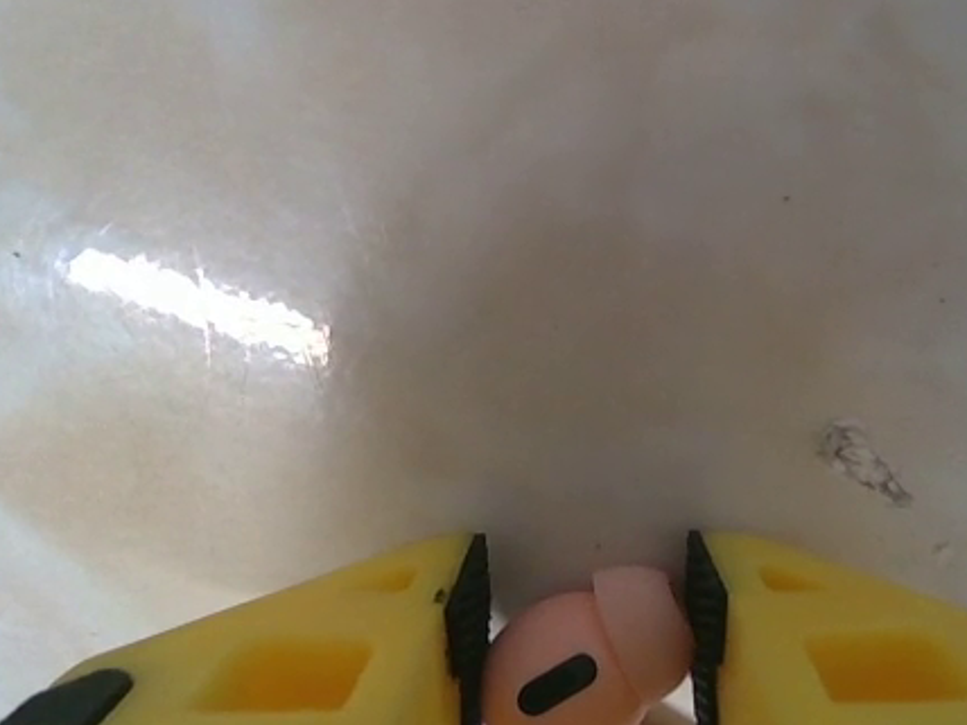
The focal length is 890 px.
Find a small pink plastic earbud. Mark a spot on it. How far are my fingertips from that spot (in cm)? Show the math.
Where the fingertips would meet: pixel (591, 577), depth ~ 9.3 cm
Small pink plastic earbud: pixel (577, 667), depth ~ 8.5 cm
Ahead = object depth - fingertip depth = 8.5 - 9.3 = -0.8 cm
Right of the fingertips ~ -0.1 cm
Down from the fingertips ~ 0.6 cm
Total distance = sqrt(ahead**2 + right**2 + down**2) = sqrt((-0.8)**2 + (-0.1)**2 + 0.6**2) = 1.0 cm
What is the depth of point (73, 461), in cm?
9.2
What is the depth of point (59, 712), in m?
0.059
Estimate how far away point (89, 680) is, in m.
0.062
